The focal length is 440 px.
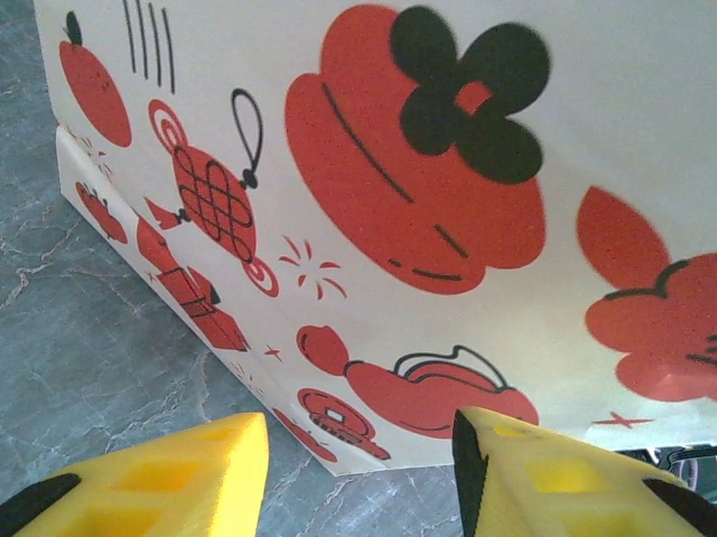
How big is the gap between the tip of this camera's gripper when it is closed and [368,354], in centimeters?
4.6

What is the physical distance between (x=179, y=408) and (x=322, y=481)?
86 mm

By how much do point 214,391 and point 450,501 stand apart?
161 mm

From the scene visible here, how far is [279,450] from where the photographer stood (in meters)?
0.235

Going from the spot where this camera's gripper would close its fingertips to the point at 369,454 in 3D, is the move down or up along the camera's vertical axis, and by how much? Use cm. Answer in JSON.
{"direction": "down", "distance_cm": 4.6}

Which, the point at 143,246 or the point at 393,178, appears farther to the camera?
the point at 143,246

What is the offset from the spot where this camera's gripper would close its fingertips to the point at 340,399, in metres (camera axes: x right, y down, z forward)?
(-0.006, 0.015, 0.075)

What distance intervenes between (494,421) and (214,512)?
51 millimetres

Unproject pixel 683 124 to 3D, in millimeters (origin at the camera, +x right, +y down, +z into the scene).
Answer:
(49, -22, 65)

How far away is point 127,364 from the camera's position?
0.217 meters

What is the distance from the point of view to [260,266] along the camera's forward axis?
0.469ft

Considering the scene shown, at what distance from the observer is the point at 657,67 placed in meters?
0.064

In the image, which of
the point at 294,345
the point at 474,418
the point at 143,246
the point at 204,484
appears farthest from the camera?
the point at 143,246

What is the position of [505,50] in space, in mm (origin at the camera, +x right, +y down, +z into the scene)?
(25, -36, 72)

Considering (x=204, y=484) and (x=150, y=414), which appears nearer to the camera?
(x=204, y=484)

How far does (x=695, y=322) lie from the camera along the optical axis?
7.8 centimetres

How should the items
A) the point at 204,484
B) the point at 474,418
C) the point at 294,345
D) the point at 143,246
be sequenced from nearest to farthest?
the point at 204,484 < the point at 474,418 < the point at 294,345 < the point at 143,246

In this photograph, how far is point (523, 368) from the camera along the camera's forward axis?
0.105m

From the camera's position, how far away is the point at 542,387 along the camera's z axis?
0.106 metres

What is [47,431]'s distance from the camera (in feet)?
0.632

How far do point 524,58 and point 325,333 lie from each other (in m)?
0.100

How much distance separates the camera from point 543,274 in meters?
0.089

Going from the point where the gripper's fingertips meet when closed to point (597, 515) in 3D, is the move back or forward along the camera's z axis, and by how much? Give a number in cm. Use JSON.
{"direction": "back", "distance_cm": 3.6}

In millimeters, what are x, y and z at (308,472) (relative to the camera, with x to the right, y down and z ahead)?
(-24, 110, 238)

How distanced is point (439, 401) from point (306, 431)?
10.3cm

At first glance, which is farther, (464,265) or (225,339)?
(225,339)

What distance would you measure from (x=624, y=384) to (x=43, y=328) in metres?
0.234
